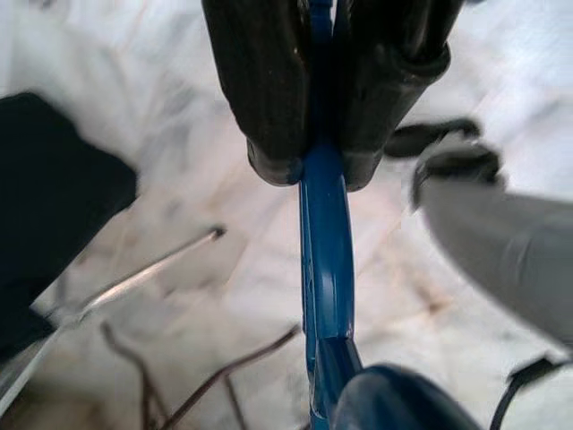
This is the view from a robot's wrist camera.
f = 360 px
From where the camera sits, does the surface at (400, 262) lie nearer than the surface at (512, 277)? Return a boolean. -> false
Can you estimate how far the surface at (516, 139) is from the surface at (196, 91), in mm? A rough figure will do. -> 598
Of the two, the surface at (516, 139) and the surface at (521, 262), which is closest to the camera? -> surface at (521, 262)
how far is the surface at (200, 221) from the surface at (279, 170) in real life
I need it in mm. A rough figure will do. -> 768
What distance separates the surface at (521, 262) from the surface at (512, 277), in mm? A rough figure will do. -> 11
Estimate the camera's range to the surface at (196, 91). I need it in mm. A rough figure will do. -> 716
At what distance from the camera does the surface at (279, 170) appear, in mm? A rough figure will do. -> 79
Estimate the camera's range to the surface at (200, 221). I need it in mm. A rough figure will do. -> 821
